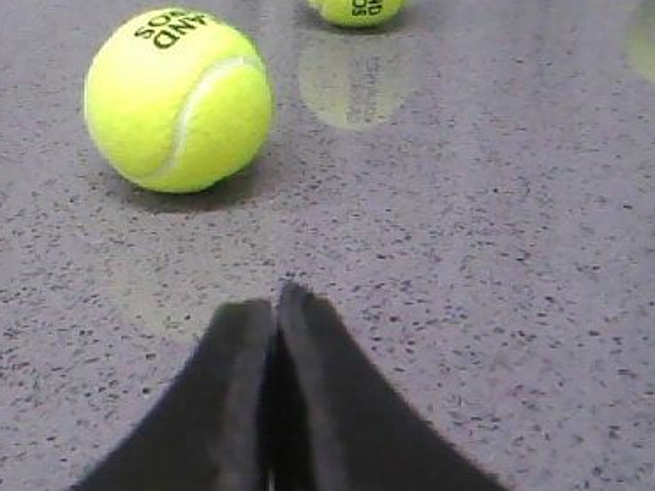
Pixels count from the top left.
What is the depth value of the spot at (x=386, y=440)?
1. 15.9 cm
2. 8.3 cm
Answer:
2
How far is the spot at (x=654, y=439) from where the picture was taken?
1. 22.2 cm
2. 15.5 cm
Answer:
1
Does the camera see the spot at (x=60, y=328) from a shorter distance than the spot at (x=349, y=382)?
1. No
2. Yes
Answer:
1
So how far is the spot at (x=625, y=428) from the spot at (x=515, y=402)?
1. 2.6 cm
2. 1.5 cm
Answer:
1
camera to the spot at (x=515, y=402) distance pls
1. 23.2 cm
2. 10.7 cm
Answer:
1
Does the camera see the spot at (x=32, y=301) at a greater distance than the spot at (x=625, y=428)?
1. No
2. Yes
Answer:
2
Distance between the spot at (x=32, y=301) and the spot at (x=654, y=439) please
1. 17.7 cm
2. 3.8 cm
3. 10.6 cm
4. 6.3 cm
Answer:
1
